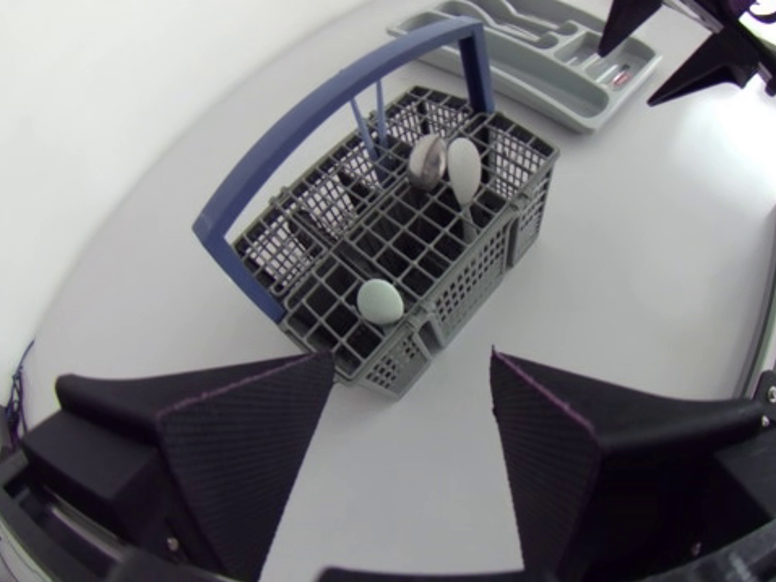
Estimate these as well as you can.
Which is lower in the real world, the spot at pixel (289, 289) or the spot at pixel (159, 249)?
It's the spot at pixel (159, 249).
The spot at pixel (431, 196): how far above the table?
It's 12.3 cm up.
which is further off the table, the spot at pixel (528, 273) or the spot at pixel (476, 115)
The spot at pixel (476, 115) is higher.
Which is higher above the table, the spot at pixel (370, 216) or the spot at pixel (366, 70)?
It's the spot at pixel (366, 70).
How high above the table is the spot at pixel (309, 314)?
Its height is 11.7 cm.
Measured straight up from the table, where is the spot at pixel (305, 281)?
Its height is 12.1 cm.
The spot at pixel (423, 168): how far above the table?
It's 14.1 cm up.
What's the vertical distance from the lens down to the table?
It's 31.4 cm up.
